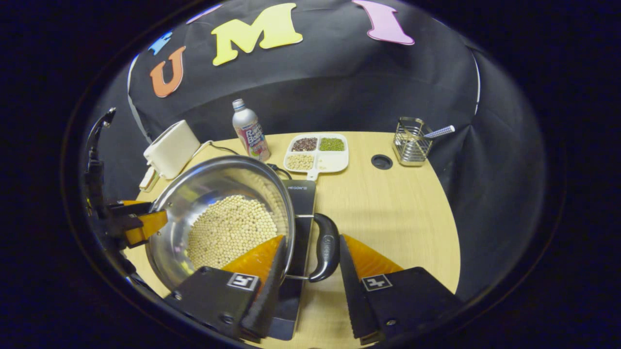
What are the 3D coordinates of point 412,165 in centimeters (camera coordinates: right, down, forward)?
(23.4, -3.6, 30.9)

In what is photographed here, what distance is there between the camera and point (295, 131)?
1.912 feet

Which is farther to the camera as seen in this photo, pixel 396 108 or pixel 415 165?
pixel 396 108

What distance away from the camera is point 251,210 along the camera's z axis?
0.209 metres

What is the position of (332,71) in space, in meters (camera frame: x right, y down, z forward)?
(0.065, -0.383, 0.372)

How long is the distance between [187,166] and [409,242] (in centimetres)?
72.4

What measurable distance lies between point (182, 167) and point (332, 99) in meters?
0.618

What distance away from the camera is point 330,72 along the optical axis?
378 mm

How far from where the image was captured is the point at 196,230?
0.193 m

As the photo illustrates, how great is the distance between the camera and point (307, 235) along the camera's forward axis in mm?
206

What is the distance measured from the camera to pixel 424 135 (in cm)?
24.9

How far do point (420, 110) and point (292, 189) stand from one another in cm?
53.6

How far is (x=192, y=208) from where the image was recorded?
208mm

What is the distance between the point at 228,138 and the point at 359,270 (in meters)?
0.739

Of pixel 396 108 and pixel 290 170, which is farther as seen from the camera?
pixel 396 108

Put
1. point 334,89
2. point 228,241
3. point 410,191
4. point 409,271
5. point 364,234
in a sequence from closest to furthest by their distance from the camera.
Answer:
point 409,271, point 228,241, point 364,234, point 410,191, point 334,89

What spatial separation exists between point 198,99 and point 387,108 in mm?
762

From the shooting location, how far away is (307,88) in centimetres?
43.4

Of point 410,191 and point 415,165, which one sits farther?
point 415,165

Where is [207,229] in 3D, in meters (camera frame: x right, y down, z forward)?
(-0.165, 0.090, 0.196)

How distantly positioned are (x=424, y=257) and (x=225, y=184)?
0.360 metres

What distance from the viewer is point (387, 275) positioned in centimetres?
6.6

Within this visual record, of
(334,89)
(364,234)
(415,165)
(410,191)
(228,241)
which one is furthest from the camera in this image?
(334,89)
